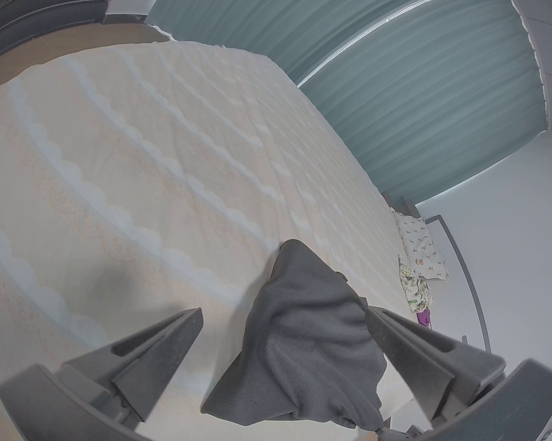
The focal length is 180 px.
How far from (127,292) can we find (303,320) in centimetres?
14.4

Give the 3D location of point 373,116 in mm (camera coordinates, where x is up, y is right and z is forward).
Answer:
(884, 812, 1246)

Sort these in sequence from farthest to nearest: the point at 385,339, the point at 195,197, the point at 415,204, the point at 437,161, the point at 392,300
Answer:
the point at 415,204 → the point at 437,161 → the point at 392,300 → the point at 195,197 → the point at 385,339

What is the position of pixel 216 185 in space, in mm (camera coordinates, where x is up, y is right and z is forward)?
(39, -65, 188)

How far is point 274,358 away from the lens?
114 mm

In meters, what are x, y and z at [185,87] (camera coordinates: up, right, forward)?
(0.205, -0.140, 0.217)

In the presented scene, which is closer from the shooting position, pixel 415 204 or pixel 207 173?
pixel 207 173

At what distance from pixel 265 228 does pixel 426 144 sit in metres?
1.908

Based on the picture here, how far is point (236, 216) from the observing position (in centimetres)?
19.1

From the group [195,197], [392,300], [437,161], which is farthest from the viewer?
[437,161]

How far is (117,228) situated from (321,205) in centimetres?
33.5

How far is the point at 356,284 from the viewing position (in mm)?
333

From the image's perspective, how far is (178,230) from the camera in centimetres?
13.8

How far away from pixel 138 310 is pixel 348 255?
369 mm

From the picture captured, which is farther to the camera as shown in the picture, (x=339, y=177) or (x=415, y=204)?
(x=415, y=204)

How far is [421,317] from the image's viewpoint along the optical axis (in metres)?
0.721

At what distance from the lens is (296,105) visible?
2.114ft

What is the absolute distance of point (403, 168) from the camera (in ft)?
4.937

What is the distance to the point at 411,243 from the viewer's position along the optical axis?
1.235 m

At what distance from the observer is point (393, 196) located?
5.874 feet

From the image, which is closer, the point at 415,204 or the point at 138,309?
the point at 138,309

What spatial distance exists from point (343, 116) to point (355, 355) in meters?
1.614

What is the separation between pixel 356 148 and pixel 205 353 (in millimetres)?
1769
